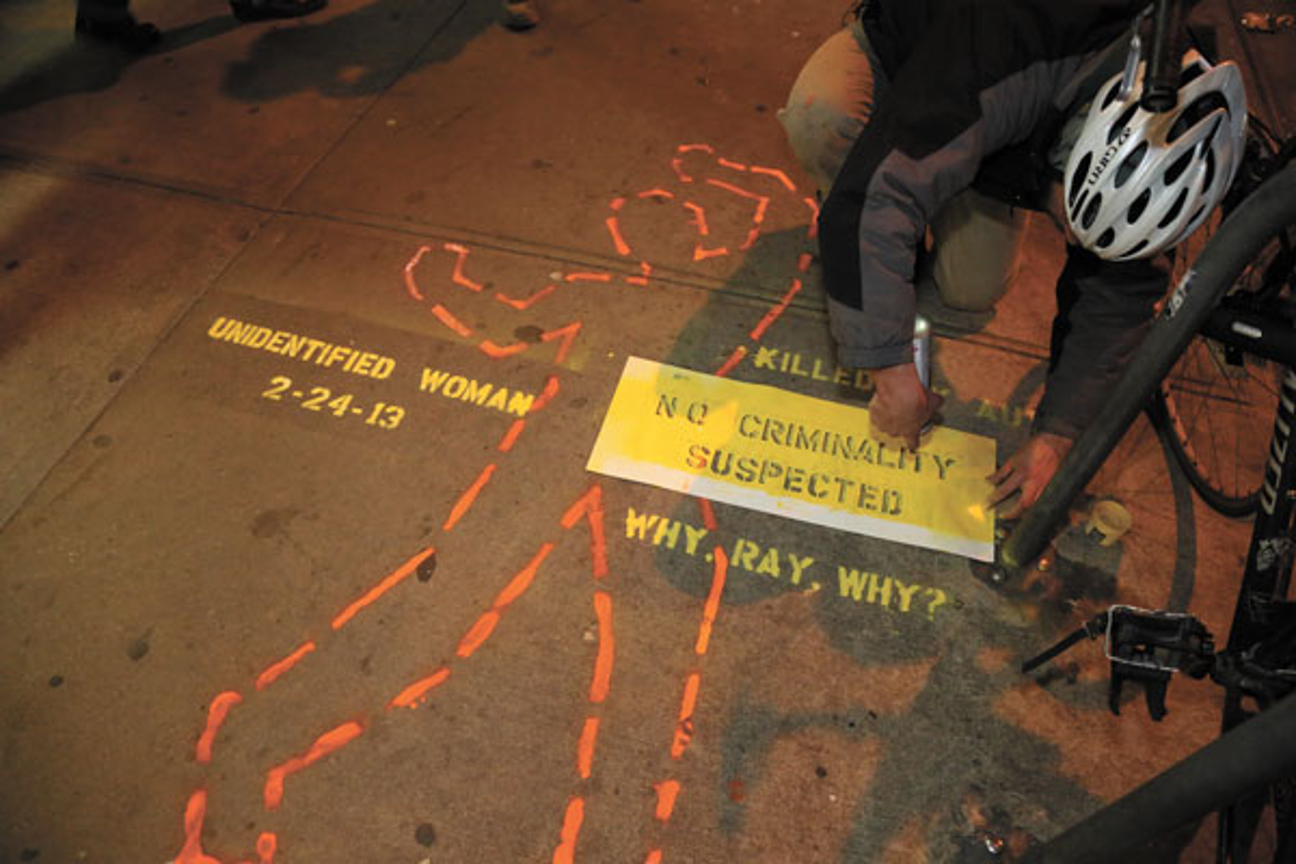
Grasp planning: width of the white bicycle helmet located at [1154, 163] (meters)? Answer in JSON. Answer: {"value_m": 0.19}
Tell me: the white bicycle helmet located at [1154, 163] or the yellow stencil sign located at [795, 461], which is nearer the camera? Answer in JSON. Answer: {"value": "white bicycle helmet"}
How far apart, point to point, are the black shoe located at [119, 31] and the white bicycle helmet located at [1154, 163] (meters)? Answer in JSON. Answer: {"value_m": 2.26}
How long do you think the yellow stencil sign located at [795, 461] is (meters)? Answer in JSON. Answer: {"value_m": 0.65}
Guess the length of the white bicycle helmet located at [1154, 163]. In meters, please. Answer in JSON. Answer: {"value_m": 0.28}
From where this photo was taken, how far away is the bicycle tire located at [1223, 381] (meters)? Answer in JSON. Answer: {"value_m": 1.60}
